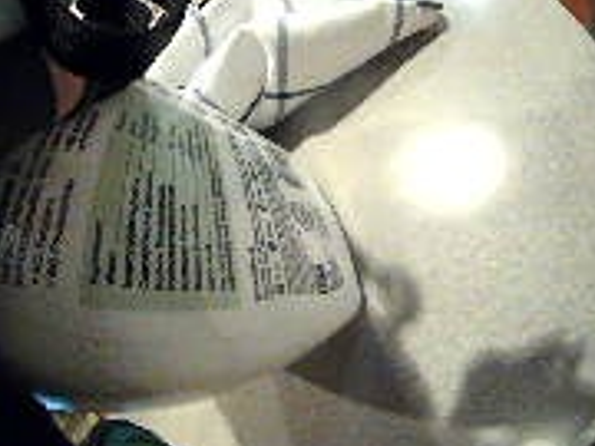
Determine the distance from the point at column 523, row 57 to the point at column 338, row 279. [centimeters] A rough figure will do. Leave out the unit. 12
how far away is the point at column 454, row 368 from the camera in this shot
[centimeters] A rough figure will do. Leave out the unit. 7
Give an estimate of the distance between the point at column 289, row 47 and the point at column 322, row 256. [centimeters] A rough figure will do. Leave out the unit. 9
How far into the scene is the point at column 289, row 47, counting from the camera (centimeters)? A rough figure will do. Leave out the unit. 9
